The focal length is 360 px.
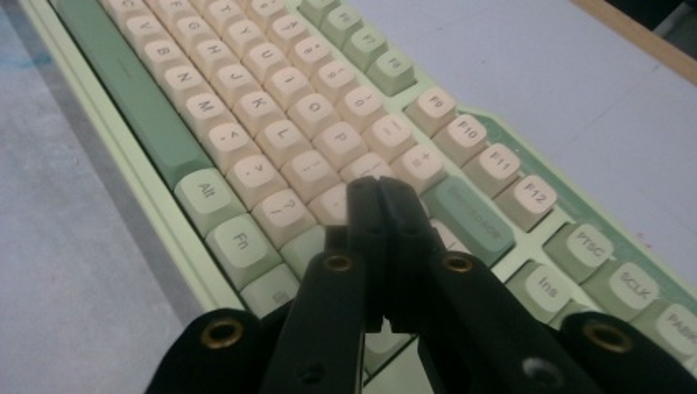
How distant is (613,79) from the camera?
0.875ft

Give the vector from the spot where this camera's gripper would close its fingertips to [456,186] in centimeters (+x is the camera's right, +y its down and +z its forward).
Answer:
(3.4, -1.1, 2.8)

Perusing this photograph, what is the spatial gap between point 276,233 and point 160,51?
0.333 ft

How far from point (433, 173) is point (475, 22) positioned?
0.630ft

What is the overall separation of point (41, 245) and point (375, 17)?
0.232m

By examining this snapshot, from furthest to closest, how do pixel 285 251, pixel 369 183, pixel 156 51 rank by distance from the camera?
1. pixel 156 51
2. pixel 285 251
3. pixel 369 183

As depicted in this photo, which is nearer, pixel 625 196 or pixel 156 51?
pixel 156 51

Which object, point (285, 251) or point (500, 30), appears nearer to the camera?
point (285, 251)

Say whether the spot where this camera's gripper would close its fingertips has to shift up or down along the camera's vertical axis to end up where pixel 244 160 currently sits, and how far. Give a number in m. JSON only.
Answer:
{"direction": "up", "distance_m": 0.021}

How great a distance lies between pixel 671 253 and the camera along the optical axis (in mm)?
192

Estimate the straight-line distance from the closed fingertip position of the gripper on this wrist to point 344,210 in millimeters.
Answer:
22

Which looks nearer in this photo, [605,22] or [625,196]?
[625,196]

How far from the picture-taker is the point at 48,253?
0.438 ft

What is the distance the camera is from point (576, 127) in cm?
23.1

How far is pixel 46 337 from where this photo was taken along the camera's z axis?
0.394 ft

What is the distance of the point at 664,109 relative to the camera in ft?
0.849

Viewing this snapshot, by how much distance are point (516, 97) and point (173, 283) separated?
8.91 inches

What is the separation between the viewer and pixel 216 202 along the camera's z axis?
4.95 inches

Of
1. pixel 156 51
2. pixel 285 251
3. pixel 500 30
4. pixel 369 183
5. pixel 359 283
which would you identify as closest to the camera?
pixel 359 283

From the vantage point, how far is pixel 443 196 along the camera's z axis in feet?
0.455

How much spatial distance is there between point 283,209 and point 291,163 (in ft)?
0.066

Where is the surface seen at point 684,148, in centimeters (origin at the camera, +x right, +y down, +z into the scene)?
(22.7, -3.3, 24.0)

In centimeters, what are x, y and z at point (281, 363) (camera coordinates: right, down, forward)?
(-0.9, 2.3, 5.0)

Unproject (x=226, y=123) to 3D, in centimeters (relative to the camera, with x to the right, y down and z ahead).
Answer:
(-4.9, -2.9, 14.3)

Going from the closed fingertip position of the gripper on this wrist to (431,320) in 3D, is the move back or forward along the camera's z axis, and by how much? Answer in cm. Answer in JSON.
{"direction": "back", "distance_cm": 4.1}

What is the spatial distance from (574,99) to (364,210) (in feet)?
0.762

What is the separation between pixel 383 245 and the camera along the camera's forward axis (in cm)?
7.8
